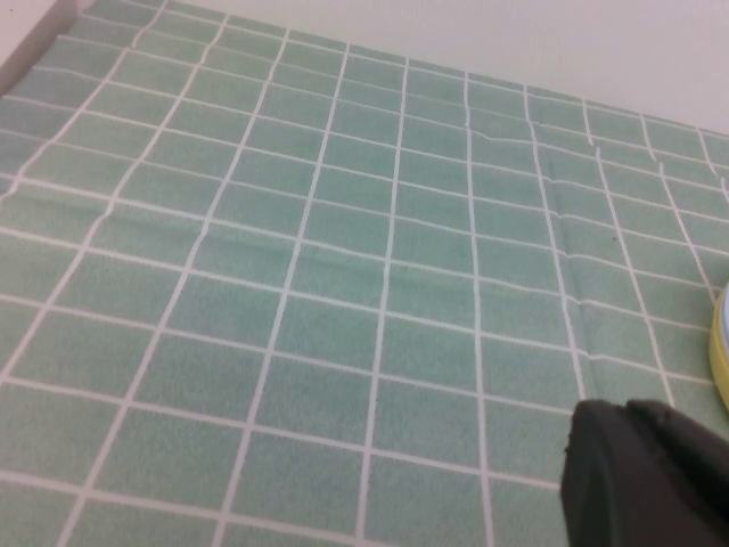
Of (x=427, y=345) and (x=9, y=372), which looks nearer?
(x=9, y=372)

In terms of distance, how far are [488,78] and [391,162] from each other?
0.180 metres

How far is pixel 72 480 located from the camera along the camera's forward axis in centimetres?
25.0

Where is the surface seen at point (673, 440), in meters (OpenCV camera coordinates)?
(0.043, 0.022, 0.098)

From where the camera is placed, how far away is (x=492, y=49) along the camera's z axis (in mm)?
567

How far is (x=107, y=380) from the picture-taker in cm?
28.5

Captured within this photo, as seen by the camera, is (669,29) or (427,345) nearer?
(427,345)

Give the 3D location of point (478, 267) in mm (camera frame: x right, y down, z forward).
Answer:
(63, -8, 388)

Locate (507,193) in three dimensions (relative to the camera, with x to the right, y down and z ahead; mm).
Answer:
(92, -58, 454)

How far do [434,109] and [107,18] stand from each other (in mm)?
256

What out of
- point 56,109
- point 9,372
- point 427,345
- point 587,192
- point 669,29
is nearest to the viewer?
point 9,372

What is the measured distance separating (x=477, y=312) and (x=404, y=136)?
6.87 inches

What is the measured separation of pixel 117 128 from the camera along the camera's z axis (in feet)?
1.386

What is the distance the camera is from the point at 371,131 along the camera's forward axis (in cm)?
47.9

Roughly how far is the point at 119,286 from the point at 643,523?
28.9 cm

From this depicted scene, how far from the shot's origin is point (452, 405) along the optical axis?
0.308 meters

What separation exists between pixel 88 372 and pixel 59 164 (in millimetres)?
153

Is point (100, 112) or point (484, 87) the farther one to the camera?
point (484, 87)

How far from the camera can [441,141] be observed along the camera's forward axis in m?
0.488

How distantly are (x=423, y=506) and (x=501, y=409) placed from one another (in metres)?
0.066

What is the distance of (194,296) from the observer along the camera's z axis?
328 mm

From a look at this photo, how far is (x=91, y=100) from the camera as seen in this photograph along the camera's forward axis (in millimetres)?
440

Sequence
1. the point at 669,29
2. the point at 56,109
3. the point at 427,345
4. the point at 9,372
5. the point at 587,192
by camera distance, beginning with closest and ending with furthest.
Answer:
the point at 9,372
the point at 427,345
the point at 56,109
the point at 587,192
the point at 669,29
